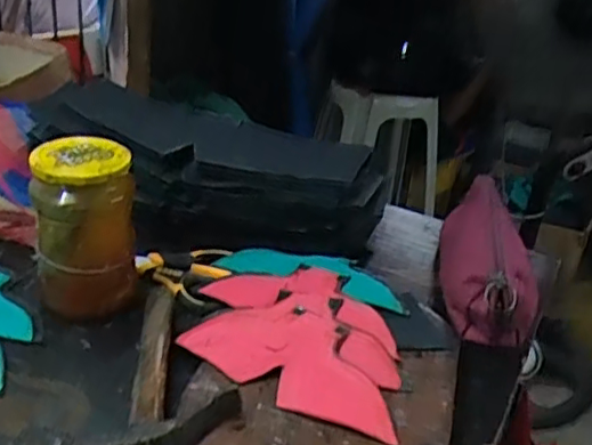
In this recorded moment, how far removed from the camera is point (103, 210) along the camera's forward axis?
55.7 centimetres

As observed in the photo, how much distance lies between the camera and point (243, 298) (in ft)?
1.896

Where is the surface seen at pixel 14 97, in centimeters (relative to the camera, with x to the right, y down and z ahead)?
(-31.8, -14.1, 80.0)

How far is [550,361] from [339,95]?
0.904 metres

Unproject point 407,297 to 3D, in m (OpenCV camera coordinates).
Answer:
(0.094, 0.063, 0.596)

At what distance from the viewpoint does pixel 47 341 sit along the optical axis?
545mm

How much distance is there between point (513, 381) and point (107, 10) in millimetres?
2155

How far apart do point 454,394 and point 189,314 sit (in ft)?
0.734

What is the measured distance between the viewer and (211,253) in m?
0.652

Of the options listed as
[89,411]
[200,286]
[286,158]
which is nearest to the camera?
[89,411]

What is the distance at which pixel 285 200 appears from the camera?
2.095 ft

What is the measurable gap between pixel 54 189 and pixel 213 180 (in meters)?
0.160

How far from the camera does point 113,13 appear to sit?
235.1 centimetres

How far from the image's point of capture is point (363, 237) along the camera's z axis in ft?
2.186

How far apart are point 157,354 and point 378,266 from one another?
0.248 m

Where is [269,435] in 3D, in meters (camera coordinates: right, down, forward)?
(-0.017, 0.136, 0.451)

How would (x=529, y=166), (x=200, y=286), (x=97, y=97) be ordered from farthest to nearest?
(x=529, y=166) → (x=97, y=97) → (x=200, y=286)

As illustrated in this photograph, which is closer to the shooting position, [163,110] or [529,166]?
[163,110]

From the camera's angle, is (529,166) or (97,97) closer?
(97,97)

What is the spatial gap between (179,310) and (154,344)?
0.265ft

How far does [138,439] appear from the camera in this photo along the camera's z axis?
1.356 feet

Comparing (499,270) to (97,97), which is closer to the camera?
(499,270)

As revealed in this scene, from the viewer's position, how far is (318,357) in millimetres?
501
